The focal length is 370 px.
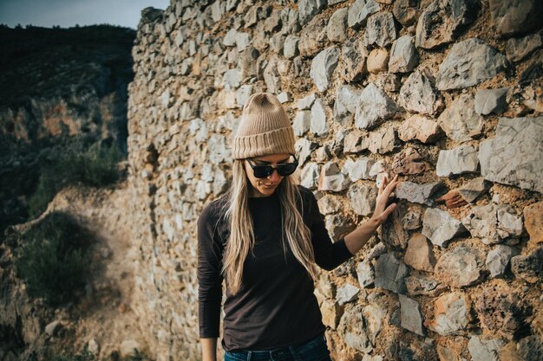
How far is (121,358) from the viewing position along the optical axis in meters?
5.05

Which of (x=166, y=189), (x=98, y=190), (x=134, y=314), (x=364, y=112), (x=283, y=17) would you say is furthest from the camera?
(x=98, y=190)

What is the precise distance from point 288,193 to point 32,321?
228 inches

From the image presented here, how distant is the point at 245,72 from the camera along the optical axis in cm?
298

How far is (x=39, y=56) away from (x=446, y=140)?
19.6m

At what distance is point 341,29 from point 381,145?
0.71 meters

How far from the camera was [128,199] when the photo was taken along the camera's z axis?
6.61 m

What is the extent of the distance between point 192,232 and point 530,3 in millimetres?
3331

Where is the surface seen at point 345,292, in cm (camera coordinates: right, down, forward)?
(44, 67, 223)

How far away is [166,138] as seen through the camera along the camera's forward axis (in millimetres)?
4375

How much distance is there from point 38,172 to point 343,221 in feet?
40.2

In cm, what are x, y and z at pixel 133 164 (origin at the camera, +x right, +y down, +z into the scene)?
(-206, -23, 555)

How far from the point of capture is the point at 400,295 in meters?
1.88

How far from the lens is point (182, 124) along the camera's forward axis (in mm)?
3982

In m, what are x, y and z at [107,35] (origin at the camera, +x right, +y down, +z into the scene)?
(-8.64, -7.70, 19.70)

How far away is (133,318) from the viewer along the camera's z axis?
563 cm

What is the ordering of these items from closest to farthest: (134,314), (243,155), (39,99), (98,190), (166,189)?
(243,155) < (166,189) < (134,314) < (98,190) < (39,99)

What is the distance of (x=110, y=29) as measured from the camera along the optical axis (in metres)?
20.6

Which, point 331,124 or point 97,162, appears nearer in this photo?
point 331,124

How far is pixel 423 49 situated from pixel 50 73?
17.4 metres

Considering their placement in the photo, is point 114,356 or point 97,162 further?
point 97,162

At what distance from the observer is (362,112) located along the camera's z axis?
2014 mm

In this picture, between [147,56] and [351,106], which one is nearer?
[351,106]
